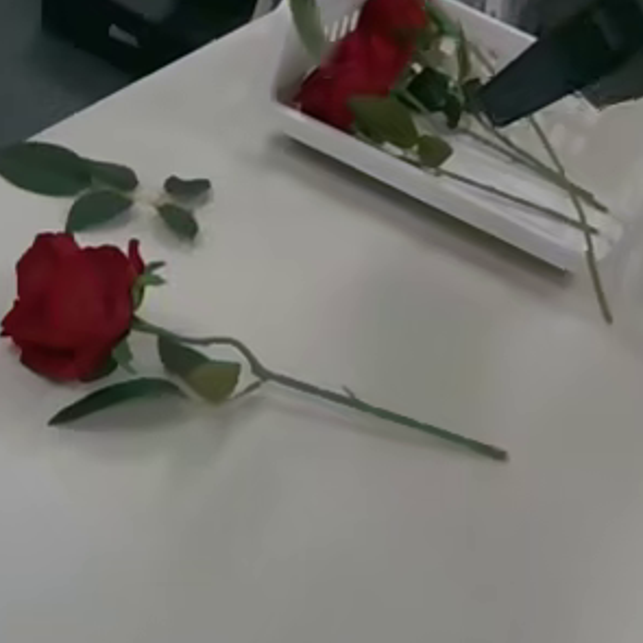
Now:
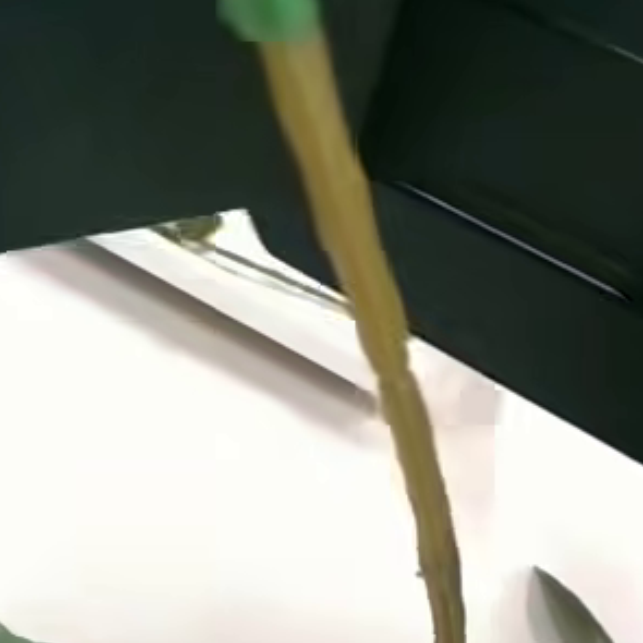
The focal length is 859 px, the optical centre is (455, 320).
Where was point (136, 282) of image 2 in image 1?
[392, 198]
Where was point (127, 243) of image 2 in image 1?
[386, 170]
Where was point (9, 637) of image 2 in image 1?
[354, 403]
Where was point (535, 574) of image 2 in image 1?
out of view
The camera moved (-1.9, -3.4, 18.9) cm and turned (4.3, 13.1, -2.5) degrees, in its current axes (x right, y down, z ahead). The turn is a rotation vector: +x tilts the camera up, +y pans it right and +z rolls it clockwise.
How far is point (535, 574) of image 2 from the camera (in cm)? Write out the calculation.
Same point in image 1: out of view, so can't triangulate
Estimated depth ≈ 52.7 cm
